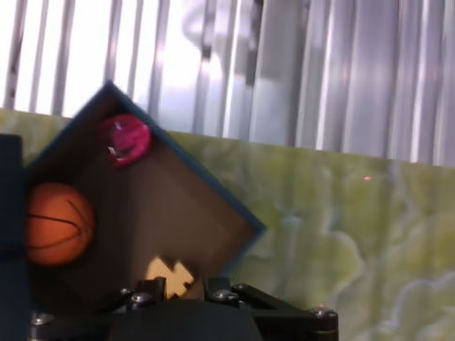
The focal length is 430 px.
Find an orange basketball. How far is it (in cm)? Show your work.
Location: (60, 211)
Edge pixels: (60, 184), (60, 263)
Apparent span = 263 − 184 = 79 px
Actual span ≈ 5.6 cm
Depth = focal length × actual span / apparent span = 430 × 5.6 / 79 = 30.5 cm
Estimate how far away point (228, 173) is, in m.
0.356
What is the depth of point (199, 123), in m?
0.360
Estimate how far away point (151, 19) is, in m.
0.364
